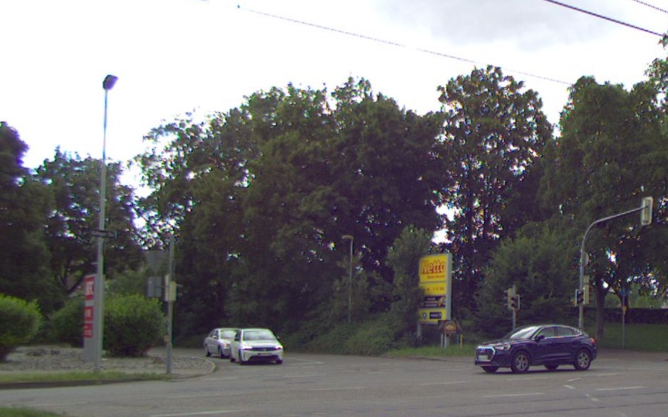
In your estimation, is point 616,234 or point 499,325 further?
point 616,234

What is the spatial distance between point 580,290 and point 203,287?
33.6 metres

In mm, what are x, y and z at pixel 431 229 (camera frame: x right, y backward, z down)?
(6028, -47113, 1199)

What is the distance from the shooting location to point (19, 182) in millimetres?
47483

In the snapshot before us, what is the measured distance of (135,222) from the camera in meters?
72.7

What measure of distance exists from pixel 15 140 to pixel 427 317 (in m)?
27.7

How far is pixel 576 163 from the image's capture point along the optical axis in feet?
140

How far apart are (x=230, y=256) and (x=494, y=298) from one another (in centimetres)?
1962

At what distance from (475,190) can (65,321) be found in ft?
82.6

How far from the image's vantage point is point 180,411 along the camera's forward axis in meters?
10.4

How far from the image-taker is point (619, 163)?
3954 cm

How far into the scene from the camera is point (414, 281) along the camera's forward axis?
37999 millimetres

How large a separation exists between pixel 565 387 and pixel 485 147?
36957mm

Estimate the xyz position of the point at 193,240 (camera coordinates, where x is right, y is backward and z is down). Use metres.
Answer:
(-9.67, -56.90, 2.29)

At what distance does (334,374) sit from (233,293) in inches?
1330

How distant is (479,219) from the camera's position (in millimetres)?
50642

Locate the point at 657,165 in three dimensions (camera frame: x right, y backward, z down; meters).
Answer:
(17.10, -38.63, -2.36)

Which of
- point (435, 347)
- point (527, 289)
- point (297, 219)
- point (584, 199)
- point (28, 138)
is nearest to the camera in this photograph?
point (435, 347)

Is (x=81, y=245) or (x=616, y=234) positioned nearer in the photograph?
(x=616, y=234)

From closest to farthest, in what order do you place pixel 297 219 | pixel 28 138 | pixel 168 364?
pixel 168 364
pixel 297 219
pixel 28 138

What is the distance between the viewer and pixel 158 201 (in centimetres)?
7128

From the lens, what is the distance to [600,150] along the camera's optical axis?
132ft
